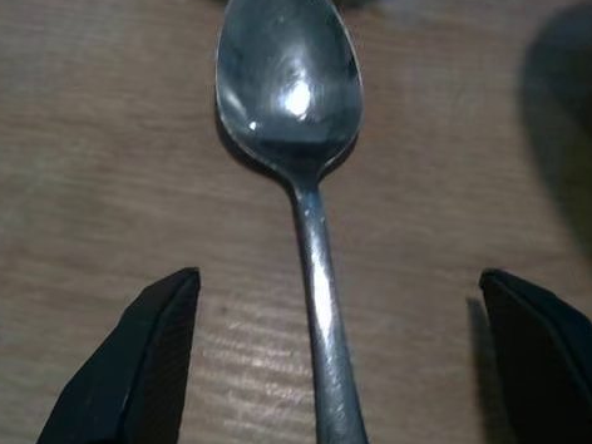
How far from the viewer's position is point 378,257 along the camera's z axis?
0.393 ft

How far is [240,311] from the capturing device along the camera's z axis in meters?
0.112

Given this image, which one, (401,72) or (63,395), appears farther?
(401,72)

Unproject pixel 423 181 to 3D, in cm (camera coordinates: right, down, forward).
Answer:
(3.3, -1.1, 13.2)

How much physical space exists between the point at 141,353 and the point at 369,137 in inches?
3.37

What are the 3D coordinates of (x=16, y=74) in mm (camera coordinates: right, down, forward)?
(-77, -41, 137)

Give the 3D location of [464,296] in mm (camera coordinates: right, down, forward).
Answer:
(39, 17, 118)

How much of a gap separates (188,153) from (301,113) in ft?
0.101

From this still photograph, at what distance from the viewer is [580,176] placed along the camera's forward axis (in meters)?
0.138

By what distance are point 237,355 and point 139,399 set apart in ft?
0.128

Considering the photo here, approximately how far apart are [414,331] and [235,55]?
8.0 centimetres

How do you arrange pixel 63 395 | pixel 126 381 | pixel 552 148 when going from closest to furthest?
pixel 126 381, pixel 63 395, pixel 552 148

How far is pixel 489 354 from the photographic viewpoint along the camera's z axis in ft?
0.365

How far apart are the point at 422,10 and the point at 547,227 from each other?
81 millimetres

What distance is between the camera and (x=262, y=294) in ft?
0.377

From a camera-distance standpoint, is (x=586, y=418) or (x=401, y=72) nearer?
(x=586, y=418)

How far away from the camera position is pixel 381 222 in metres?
0.125

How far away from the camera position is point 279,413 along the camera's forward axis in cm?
10.3

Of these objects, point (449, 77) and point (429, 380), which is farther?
point (449, 77)

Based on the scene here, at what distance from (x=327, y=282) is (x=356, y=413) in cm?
2.8

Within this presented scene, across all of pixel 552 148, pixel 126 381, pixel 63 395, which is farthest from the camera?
pixel 552 148

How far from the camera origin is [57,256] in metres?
0.115

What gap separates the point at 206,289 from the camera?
115 millimetres
